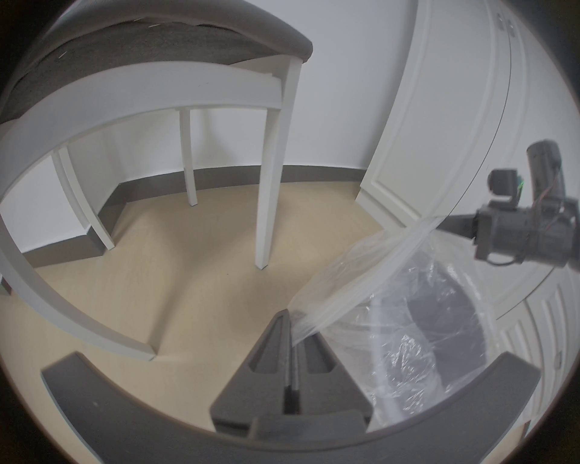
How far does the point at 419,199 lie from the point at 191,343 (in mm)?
797

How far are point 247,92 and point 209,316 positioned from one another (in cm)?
38.6

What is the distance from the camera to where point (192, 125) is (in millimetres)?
427

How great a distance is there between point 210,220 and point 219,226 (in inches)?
1.72

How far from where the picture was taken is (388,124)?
1.623 feet

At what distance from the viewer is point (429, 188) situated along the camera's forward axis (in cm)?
42.5

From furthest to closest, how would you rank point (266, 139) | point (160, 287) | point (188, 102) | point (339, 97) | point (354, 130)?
point (354, 130)
point (339, 97)
point (160, 287)
point (266, 139)
point (188, 102)

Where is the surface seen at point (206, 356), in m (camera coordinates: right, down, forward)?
(-0.161, 0.243, 0.229)

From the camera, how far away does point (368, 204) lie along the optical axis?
2.318ft

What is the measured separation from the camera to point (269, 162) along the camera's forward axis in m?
0.22

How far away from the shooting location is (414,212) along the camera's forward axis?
498 millimetres

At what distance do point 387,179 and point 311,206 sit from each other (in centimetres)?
35.0

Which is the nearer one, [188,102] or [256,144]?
[188,102]

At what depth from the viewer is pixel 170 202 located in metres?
0.51

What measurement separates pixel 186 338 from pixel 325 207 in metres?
0.66

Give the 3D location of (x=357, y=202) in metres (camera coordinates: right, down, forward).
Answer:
(0.357, -0.152, 0.769)

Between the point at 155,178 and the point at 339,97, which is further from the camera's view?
the point at 339,97

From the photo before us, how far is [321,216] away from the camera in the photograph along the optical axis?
0.62m

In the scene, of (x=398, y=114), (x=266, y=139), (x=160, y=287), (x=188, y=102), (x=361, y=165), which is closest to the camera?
(x=188, y=102)

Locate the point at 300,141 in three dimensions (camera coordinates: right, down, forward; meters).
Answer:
(0.048, -0.408, 0.646)

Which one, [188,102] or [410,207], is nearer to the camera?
[188,102]

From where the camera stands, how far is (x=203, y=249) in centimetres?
40.7

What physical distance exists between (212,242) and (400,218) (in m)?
0.70
